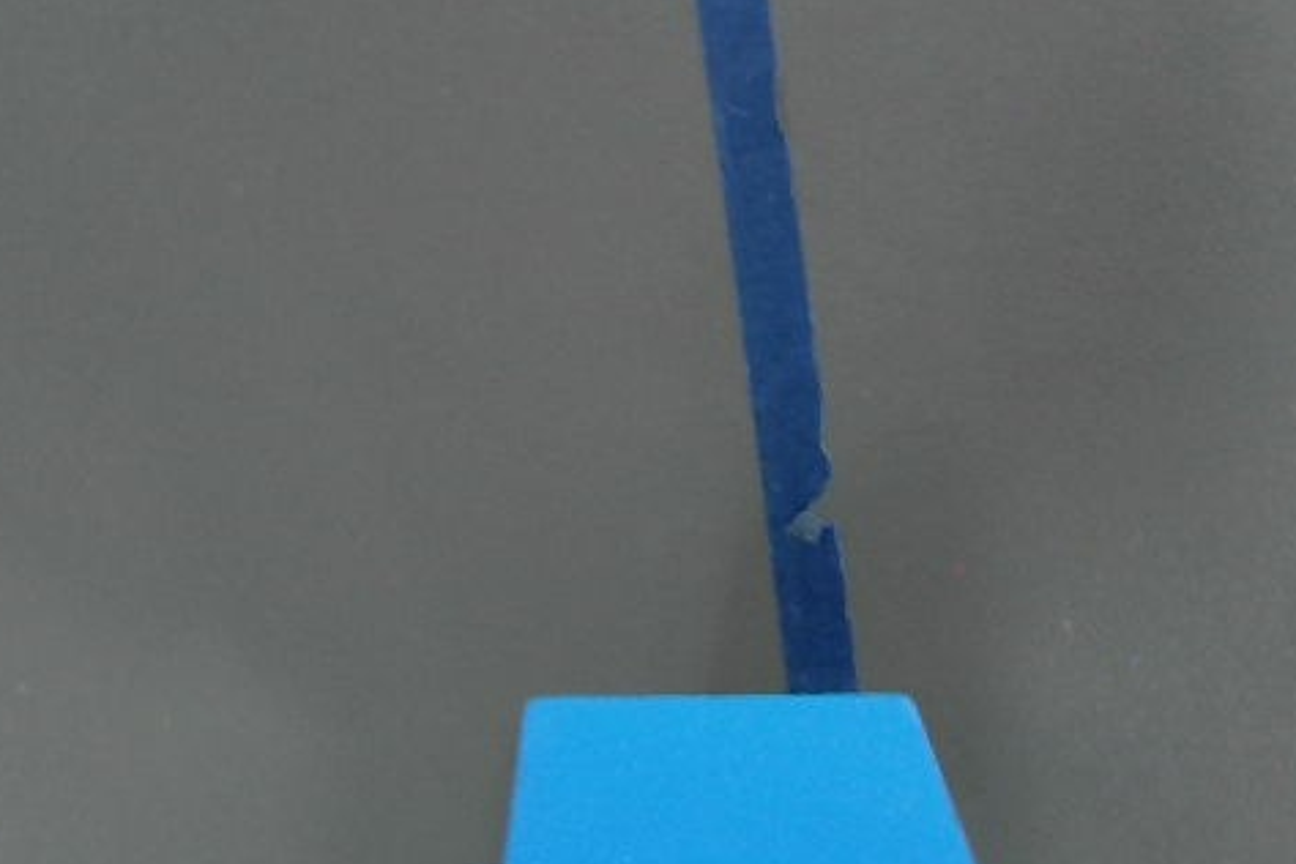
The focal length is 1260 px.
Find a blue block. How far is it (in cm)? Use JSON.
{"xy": [654, 799], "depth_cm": 13.4}
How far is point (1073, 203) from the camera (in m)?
0.172
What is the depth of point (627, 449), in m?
0.181
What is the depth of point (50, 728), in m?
0.194
